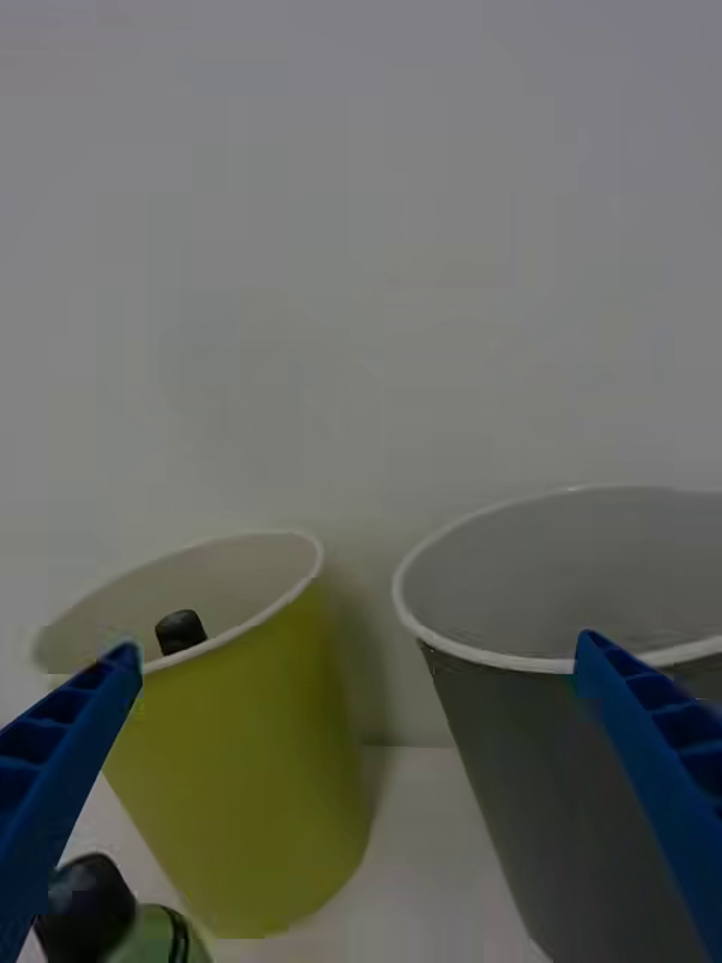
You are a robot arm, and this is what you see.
the light green bin located at (248, 754)_width ... 16.5 centimeters
the light green bin located at (248, 754) size along longest axis ... 28.2 centimeters
lens-to-gray bin located at (555, 781) distance ... 25.7 centimeters
